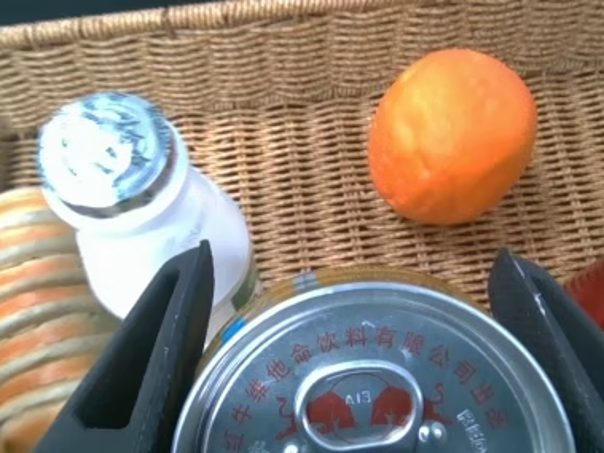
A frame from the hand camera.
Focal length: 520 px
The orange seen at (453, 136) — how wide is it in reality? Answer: 7.4 centimeters
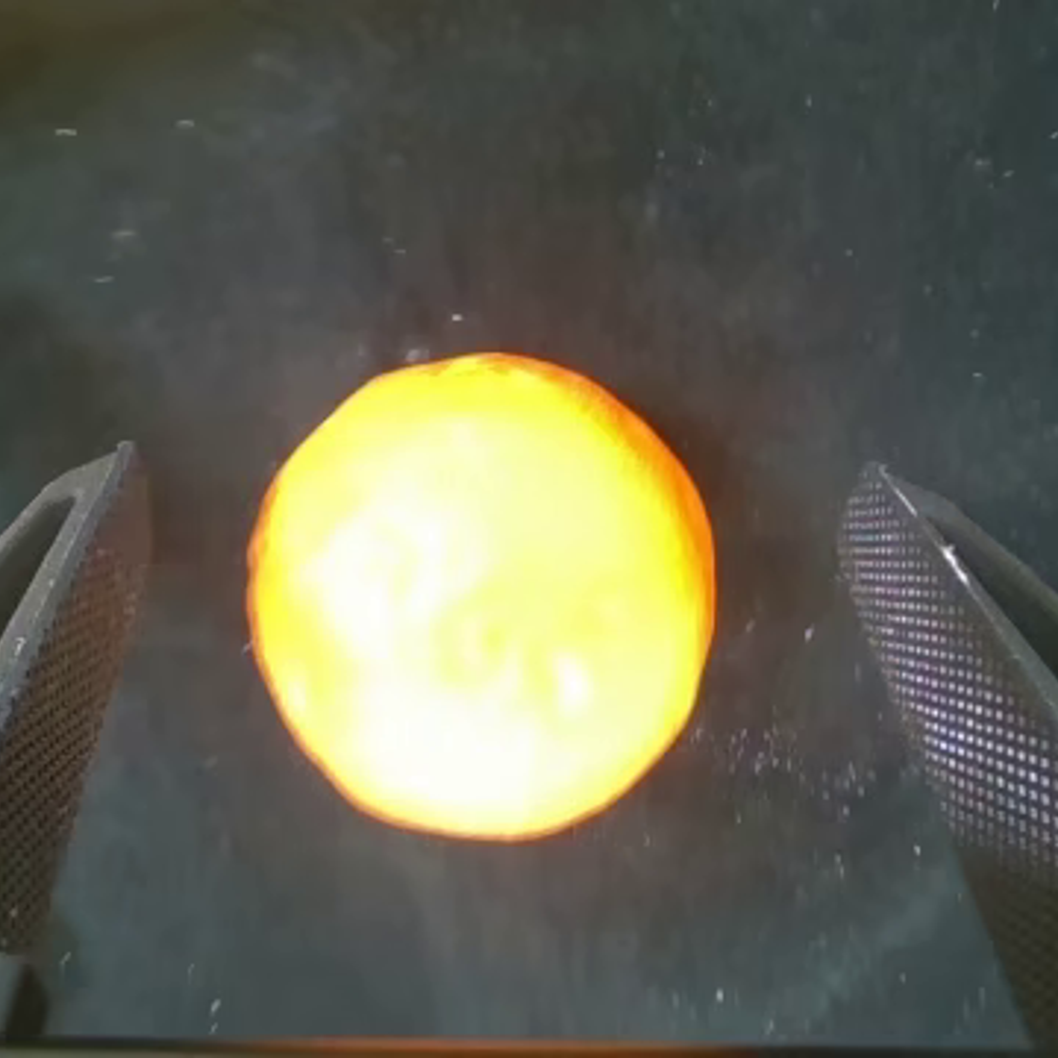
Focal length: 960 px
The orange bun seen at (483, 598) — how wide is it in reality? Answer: 6.5 centimeters
